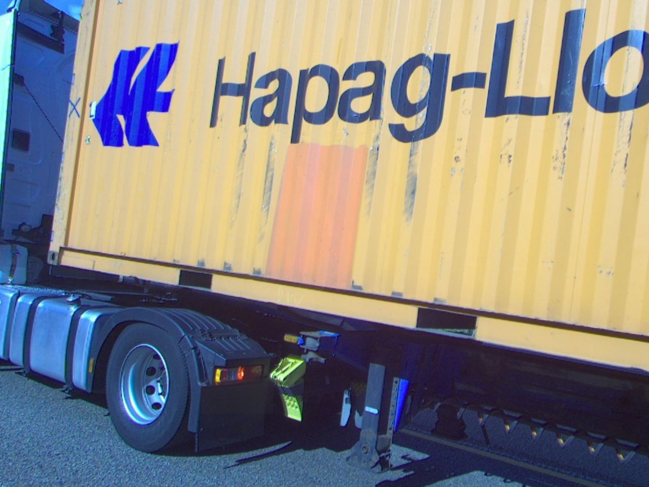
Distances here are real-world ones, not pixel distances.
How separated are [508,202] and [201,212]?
237 cm

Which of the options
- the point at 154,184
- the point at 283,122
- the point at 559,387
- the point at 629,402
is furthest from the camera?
the point at 154,184

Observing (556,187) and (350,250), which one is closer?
(556,187)

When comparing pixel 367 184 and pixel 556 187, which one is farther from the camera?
pixel 367 184

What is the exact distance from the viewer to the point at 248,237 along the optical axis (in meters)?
3.97

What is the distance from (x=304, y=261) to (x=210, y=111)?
1.47 meters

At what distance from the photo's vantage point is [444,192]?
3.08m

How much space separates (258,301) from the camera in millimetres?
3894

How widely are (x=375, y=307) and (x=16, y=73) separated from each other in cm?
478

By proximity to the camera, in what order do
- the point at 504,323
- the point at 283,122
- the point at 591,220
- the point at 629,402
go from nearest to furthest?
the point at 591,220
the point at 504,323
the point at 629,402
the point at 283,122

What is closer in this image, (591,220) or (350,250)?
(591,220)

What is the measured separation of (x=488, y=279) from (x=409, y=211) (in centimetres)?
62

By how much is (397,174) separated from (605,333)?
1442 mm

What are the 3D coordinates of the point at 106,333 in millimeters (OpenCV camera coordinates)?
(-1778, 725, 4861)

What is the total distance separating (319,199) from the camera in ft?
11.9

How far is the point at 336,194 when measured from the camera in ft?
11.7

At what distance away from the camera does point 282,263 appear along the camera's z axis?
3746mm

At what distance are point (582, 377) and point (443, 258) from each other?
129cm

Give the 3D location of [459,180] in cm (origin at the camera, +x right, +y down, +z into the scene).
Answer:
(74, -33, 303)

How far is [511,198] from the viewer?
2.81 metres

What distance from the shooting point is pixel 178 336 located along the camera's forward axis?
4.24m

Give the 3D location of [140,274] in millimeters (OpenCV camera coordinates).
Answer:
(-1456, 251, 4725)

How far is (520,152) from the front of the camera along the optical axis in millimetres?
2809
